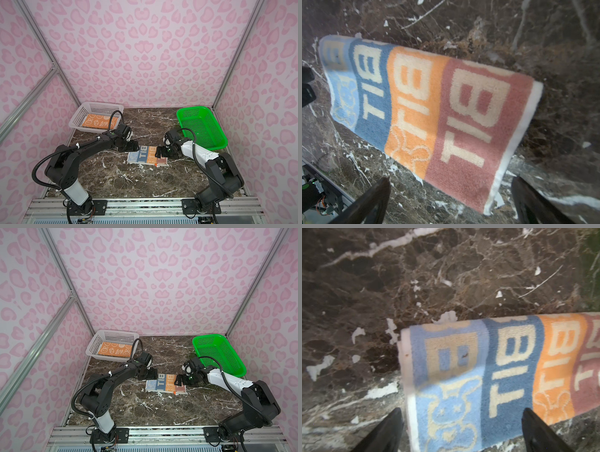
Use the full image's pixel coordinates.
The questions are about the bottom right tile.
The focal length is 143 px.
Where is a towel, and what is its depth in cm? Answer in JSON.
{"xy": [505, 372], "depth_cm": 13.7}
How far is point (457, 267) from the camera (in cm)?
12.7
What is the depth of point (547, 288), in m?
0.163
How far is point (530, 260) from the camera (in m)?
0.149
